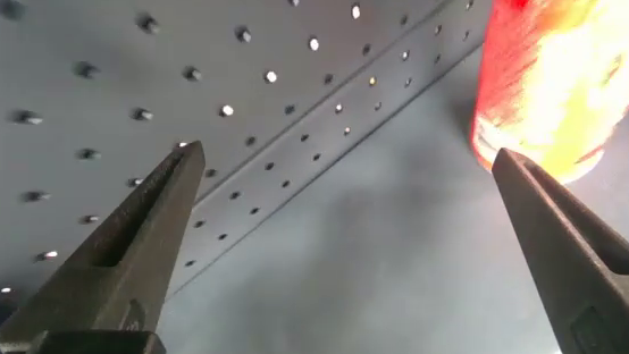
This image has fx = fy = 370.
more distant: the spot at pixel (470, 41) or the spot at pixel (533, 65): spot at pixel (470, 41)
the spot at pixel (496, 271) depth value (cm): 18.7
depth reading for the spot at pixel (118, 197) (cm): 15.9
